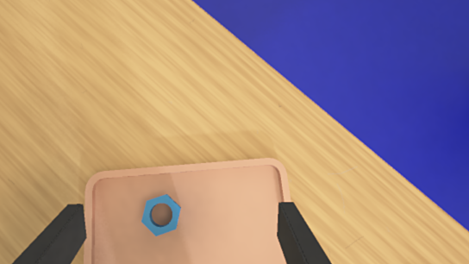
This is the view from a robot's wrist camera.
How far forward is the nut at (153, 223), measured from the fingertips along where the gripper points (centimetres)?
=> 9.1 centimetres.
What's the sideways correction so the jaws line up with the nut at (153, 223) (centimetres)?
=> 3.0 centimetres left.
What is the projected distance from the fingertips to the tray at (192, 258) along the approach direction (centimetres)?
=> 9.2 centimetres.
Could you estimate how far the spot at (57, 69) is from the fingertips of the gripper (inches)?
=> 8.0 inches.
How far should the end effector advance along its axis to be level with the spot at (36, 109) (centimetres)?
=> 14.1 centimetres.
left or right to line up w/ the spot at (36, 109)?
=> Left.
